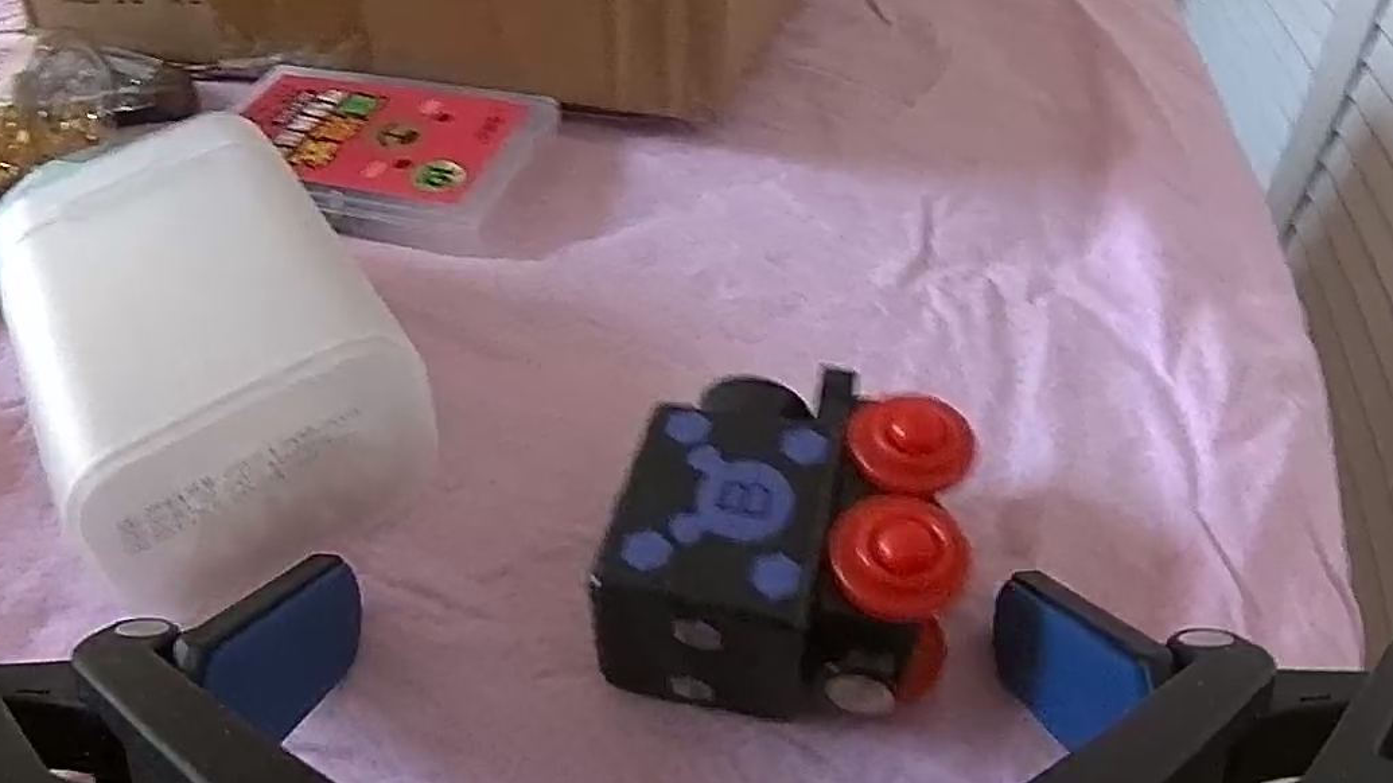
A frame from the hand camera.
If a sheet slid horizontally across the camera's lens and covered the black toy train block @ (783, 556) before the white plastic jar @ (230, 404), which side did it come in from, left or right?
right
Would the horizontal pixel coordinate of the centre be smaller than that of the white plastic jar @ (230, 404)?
no
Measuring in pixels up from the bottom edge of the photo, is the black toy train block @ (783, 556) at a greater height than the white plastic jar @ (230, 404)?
no
